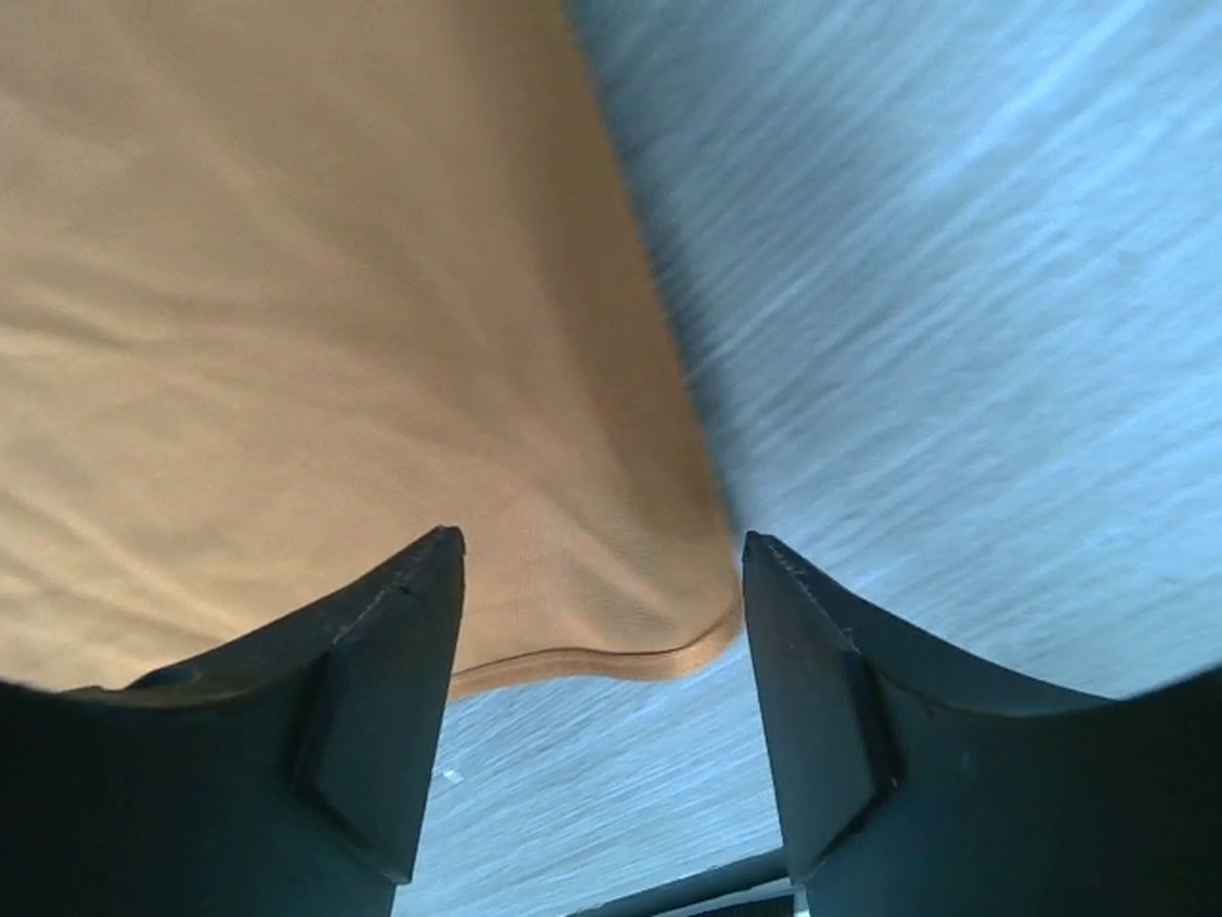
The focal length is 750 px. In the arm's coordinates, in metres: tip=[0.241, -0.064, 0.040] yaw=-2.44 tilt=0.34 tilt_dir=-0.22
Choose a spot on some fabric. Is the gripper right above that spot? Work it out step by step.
Fabric: pixel (329, 304)
Spot straight below the gripper: (631, 458)
Gap right in the picture ≈ -0.069 m
Gap up in the picture ≈ 0.033 m
Picture right, in the arm's axes = (cos(yaw), sin(yaw)) = (cos(-2.44), sin(-2.44)) = (-0.764, -0.645)
Picture up, in the arm's axes = (-sin(yaw), cos(yaw)) = (0.645, -0.764)
Move = gap right · picture right + gap up · picture up = -0.069 · (-0.764, -0.645) + 0.033 · (0.645, -0.764) = (0.074, 0.019) m
Goal = tip + move = (0.241, -0.064) + (0.074, 0.019) = (0.315, -0.045) m
Distance to move = √(0.074² + 0.019²) = 0.076 m
Lined up (within 0.02 m)? 0.076 ≥ 0.02, so no
